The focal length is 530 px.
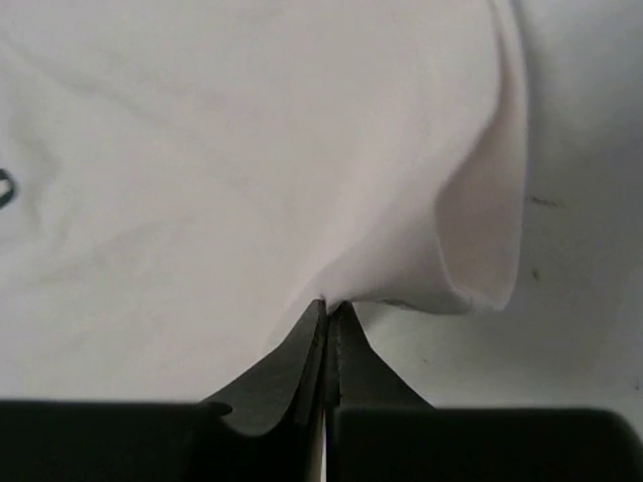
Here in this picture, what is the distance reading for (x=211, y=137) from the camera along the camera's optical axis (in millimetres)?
182

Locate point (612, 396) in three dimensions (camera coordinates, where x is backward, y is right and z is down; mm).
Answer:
(-177, 103, 55)

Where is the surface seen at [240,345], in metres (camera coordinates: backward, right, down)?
(-0.222, -0.033, 0.044)

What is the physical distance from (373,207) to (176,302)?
3.87 inches

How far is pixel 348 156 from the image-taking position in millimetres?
169

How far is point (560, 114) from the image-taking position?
143 mm

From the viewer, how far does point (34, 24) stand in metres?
0.184

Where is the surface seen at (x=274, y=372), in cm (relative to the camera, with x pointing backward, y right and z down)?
(-9.1, -0.8, 2.3)

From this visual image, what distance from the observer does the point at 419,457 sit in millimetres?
31

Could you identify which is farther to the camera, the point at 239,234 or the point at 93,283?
the point at 93,283

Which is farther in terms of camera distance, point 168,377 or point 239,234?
point 168,377

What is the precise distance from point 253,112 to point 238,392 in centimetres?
11.2

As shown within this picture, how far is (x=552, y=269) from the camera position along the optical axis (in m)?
0.164

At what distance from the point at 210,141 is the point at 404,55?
0.237 feet

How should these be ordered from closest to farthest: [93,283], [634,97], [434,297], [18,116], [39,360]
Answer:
[634,97] < [434,297] < [18,116] < [93,283] < [39,360]

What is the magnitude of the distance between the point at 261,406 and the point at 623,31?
128 mm

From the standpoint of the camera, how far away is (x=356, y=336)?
0.364 feet

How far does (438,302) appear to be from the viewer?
181mm

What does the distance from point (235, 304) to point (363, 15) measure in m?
0.118

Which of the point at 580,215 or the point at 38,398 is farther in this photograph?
the point at 38,398

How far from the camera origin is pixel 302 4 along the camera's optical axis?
153 millimetres

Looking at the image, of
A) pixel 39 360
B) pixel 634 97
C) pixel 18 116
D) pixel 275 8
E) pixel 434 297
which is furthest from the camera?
pixel 39 360

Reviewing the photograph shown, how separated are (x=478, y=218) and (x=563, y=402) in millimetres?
79
